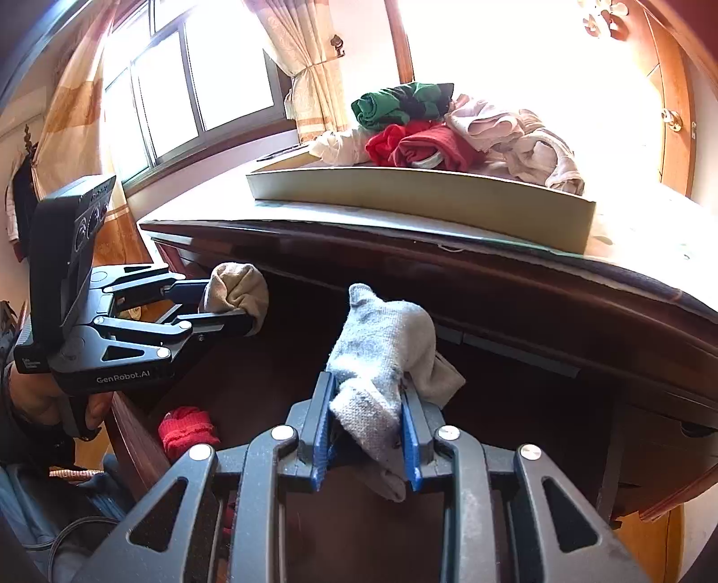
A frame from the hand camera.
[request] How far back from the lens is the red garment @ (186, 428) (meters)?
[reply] around 0.205 meters
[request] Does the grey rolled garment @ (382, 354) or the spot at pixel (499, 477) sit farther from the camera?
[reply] the grey rolled garment @ (382, 354)
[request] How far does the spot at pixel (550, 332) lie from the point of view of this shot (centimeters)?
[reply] around 11.7 centimeters
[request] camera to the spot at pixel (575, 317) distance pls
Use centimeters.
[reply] around 10.3 centimeters
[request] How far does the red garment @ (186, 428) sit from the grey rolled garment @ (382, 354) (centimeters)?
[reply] around 22.2 centimeters
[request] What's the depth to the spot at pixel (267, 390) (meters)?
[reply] around 0.270 meters
